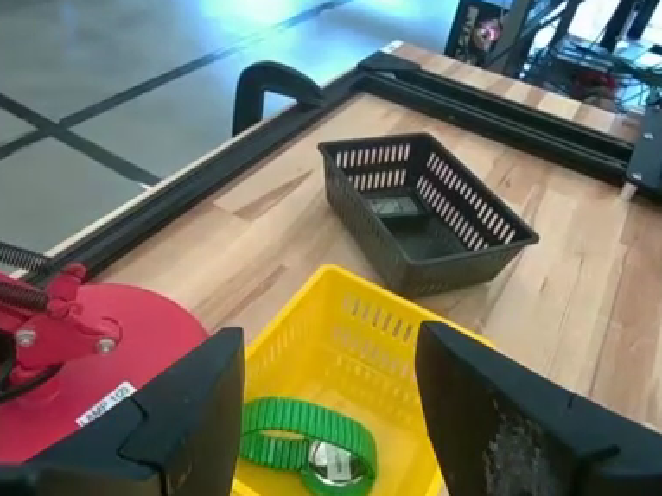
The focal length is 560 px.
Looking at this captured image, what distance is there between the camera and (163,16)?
302.9 cm

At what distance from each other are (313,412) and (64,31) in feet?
9.869

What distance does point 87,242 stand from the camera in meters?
0.391

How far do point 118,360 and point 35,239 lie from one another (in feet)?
4.860

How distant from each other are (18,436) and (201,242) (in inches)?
7.97

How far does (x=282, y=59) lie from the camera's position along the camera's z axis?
2782 mm

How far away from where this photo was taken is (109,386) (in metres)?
0.293

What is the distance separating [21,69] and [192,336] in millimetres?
2540

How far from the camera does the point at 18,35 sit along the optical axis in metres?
2.616

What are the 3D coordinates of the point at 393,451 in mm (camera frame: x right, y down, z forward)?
(35, 117, 323)

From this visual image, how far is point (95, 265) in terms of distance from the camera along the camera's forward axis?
1.262 feet

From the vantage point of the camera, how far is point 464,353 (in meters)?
0.091

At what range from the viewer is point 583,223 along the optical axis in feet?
1.752

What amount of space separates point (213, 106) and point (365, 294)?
2.167 metres

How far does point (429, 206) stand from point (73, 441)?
46.3 centimetres

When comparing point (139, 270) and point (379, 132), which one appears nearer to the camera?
point (139, 270)

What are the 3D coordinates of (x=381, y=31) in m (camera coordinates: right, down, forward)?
(0.280, -1.243, 3.251)

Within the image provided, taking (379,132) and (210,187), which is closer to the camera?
(210,187)

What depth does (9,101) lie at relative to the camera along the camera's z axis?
2152 mm

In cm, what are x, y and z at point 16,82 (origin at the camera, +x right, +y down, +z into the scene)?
(-134.2, -70.8, 227.2)

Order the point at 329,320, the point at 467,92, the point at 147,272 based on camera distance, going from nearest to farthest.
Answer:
the point at 329,320, the point at 147,272, the point at 467,92

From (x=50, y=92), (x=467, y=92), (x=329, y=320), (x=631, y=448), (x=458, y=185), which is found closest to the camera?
(x=631, y=448)

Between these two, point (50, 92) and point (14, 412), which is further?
point (50, 92)
